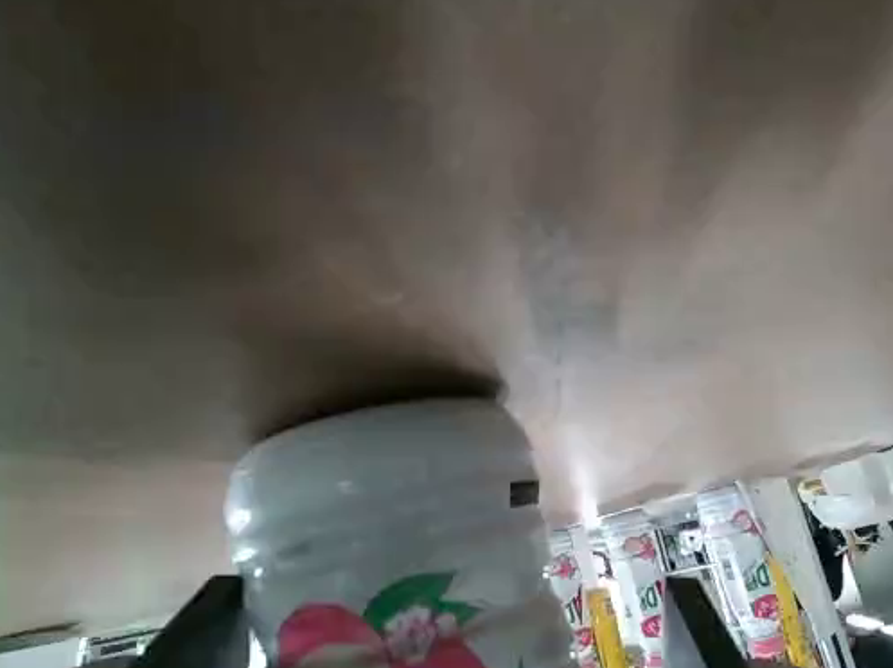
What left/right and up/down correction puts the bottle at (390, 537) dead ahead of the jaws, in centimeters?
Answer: left: 0.9 and up: 2.7
